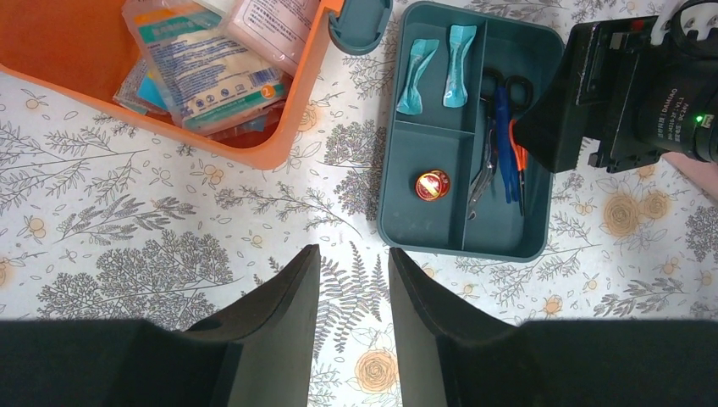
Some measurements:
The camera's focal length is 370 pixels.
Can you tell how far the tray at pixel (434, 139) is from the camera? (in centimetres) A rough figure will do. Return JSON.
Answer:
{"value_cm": 34}
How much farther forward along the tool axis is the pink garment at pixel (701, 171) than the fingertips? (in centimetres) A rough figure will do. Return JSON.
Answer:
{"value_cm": 19}
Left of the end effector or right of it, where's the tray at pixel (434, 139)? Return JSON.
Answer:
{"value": "right"}
